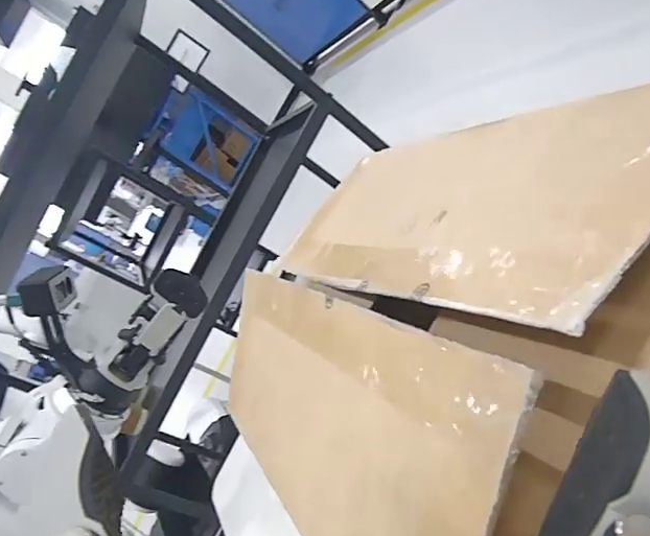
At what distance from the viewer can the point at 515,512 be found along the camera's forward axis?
0.142 m

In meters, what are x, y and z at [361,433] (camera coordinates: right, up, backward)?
(0.014, -0.071, -0.201)

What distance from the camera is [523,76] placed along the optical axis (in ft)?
6.240

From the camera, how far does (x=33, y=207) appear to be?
0.905 meters

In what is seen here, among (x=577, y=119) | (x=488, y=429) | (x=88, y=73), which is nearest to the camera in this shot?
(x=488, y=429)

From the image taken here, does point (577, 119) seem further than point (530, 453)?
Yes

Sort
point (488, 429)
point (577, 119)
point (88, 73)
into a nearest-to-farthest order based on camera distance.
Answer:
point (488, 429)
point (577, 119)
point (88, 73)

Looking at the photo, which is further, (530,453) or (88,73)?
(88,73)

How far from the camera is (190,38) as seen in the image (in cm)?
311.1

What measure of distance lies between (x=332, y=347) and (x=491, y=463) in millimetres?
123

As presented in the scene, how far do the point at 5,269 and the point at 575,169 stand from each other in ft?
3.208

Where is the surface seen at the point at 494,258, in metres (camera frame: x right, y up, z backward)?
(0.065, 0.002, -0.192)

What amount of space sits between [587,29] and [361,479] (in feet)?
6.437

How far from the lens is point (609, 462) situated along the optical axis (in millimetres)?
77

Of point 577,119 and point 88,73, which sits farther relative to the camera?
point 88,73

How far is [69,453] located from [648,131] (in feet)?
0.652

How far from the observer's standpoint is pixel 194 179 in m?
3.226

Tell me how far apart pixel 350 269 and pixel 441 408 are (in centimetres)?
15.1

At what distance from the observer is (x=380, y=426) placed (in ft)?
0.621

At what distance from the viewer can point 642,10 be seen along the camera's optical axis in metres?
1.535

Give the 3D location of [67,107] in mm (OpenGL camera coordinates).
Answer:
(-378, 228, -809)

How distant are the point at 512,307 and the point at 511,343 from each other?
0.030 metres

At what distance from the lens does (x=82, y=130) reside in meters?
0.988
